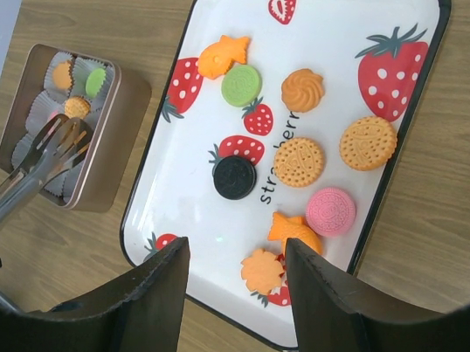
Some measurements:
Horizontally, the orange cookie located at (369,142) is offset from the gripper to the right.
Along where the gripper points, the separation between its tips and the brown box located at (114,135) is 24.0 centimetres.
The distance from the fingertips to the white strawberry-print tray located at (370,46) is 25.7 centimetres.
